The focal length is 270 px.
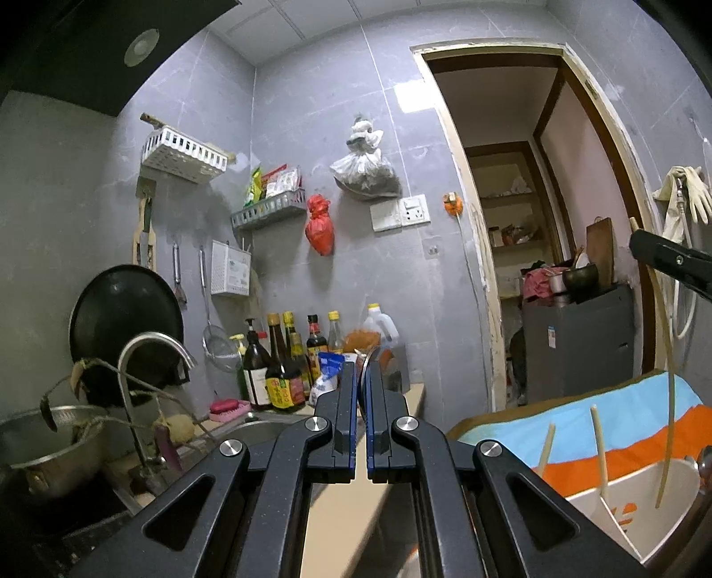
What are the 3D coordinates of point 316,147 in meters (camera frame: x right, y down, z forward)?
(-0.145, -0.541, 0.856)

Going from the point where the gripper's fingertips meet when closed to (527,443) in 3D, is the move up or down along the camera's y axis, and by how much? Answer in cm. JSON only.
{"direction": "down", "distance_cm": 17.5}

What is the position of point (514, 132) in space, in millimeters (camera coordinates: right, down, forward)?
(1257, -1348, 1620)

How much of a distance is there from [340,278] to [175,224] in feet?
1.714

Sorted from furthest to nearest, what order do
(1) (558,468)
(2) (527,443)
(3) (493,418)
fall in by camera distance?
(3) (493,418) → (2) (527,443) → (1) (558,468)

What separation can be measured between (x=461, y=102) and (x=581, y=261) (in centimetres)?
138.8

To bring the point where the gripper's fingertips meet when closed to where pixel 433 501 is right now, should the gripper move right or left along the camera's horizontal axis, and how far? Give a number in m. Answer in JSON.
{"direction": "right", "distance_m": 0.018}

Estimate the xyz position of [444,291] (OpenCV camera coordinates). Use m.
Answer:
(0.244, -0.024, 0.740)

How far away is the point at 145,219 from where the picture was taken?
19.90 inches

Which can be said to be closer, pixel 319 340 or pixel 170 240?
pixel 170 240

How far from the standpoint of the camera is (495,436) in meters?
0.349

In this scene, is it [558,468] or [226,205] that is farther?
[226,205]

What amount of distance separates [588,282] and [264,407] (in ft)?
4.812

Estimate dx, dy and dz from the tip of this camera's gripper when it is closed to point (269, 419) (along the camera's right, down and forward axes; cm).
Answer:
(-22.2, 26.7, 49.1)

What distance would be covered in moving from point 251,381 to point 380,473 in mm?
704

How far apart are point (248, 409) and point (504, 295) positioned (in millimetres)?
1781

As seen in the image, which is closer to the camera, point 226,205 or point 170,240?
point 170,240

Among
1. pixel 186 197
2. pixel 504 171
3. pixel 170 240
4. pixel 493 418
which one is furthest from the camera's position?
pixel 504 171

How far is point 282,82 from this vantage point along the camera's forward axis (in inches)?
36.03

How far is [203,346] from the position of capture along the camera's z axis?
2.178 feet

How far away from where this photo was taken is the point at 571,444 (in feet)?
0.839

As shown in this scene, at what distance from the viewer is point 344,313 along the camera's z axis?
2.733 feet

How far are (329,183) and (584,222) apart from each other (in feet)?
5.084

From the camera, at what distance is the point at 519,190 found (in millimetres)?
1716

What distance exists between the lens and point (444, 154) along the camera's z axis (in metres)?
0.725

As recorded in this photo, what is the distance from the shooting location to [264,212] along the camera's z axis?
0.795 metres

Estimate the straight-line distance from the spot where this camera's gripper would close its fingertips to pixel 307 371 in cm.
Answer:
66.2
